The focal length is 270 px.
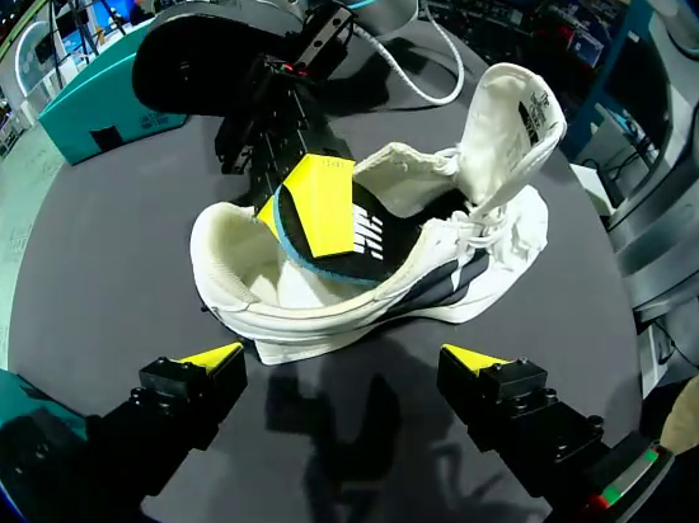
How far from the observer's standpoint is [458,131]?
1.034 feet

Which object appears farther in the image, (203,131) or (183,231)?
(203,131)

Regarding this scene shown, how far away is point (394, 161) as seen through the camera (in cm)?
13.8

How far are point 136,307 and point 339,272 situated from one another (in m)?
0.219

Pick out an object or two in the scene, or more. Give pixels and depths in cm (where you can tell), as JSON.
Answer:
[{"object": "insole", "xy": [366, 239], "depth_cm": 12.3}, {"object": "tongue", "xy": [510, 121]}]

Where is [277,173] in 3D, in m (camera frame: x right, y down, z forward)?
(-0.033, -0.040, 0.116)

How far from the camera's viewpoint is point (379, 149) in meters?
0.287

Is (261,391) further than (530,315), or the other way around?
(530,315)

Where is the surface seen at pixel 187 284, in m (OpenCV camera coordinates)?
(-0.145, 0.022, 0.209)

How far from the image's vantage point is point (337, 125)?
303 millimetres

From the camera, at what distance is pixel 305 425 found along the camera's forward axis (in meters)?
0.169

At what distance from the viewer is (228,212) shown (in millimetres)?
115

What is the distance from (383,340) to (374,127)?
0.250 m

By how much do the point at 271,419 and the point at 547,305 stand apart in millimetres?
269

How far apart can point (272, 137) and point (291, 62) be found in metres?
0.042

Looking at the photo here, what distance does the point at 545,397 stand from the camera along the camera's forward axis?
57 mm

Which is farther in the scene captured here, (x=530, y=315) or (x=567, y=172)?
(x=567, y=172)

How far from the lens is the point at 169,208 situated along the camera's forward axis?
0.793ft
